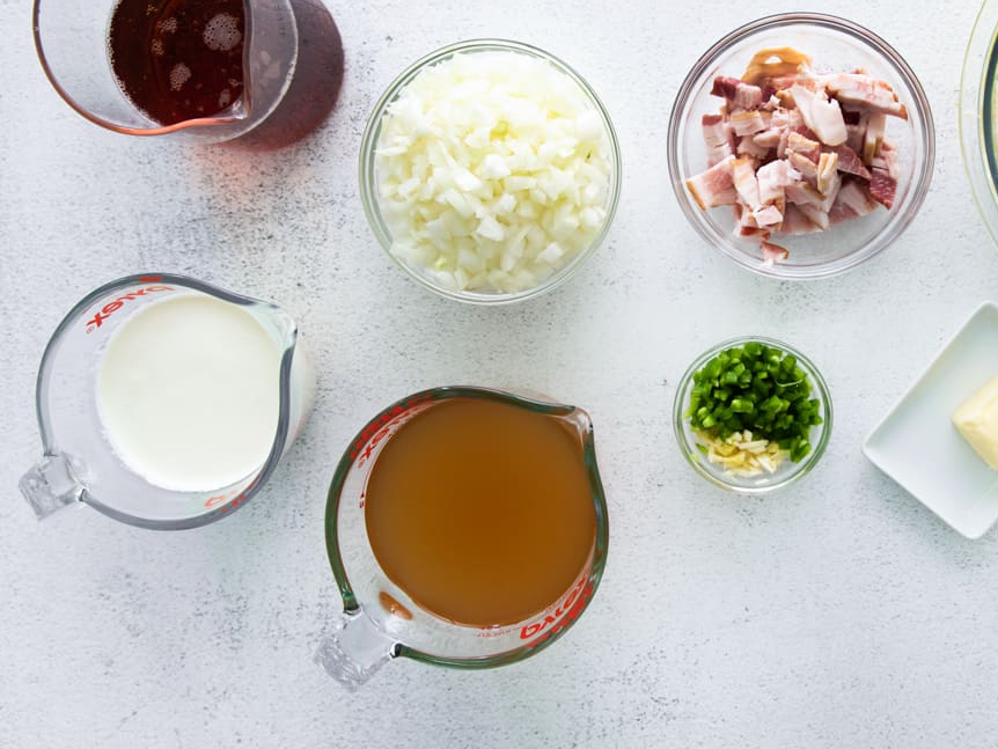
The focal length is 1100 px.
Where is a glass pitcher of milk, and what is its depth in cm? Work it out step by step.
Pixel: (167, 403)
Opposite edges: (23, 476), (301, 339)
Span in the image = sqrt((301 - 23)**2 + (476 - 339)**2) = 310 px
Real span ~ 13.0 cm
Depth = focal length * real span / span in the image = 1100 * 13.0 / 310 = 46.1 cm
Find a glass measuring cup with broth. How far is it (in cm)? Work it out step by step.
Pixel: (463, 531)
Opposite edges: (327, 670), (580, 409)
Span in the image = sqrt((580 - 327)**2 + (670 - 409)**2) = 363 px
Real span ~ 14.6 cm
Depth = focal length * real span / span in the image = 1100 * 14.6 / 363 = 44.2 cm
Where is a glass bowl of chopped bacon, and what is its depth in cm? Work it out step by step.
Pixel: (801, 147)
Opposite edges: (681, 207), (917, 80)
Span in the image = sqrt((917 - 681)**2 + (207 - 80)**2) = 268 px
Real span ~ 11.2 cm
Depth = focal length * real span / span in the image = 1100 * 11.2 / 268 = 46.0 cm
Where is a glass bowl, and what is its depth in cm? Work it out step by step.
Pixel: (826, 54)
Opposite edges: (760, 19), (848, 269)
Span in the image = sqrt((848 - 760)**2 + (269 - 19)**2) = 265 px
Real span ~ 11.4 cm
Depth = focal length * real span / span in the image = 1100 * 11.4 / 265 = 47.3 cm
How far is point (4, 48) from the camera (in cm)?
49.7
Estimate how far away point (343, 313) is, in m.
0.49
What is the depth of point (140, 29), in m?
0.45
